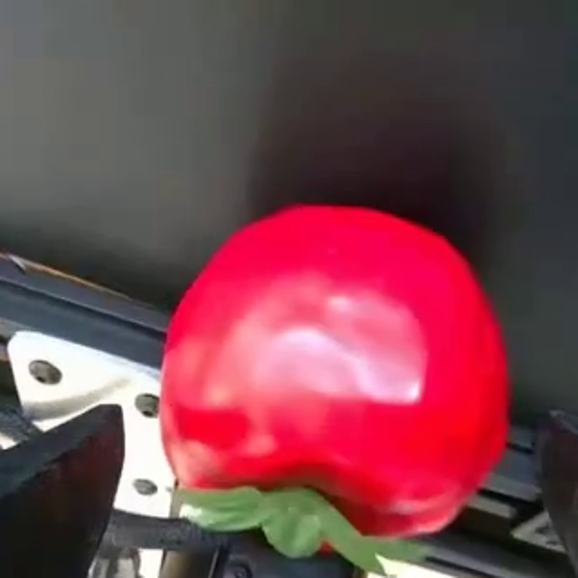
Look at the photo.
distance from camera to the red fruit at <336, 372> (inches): 3.7
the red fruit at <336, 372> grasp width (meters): 0.063
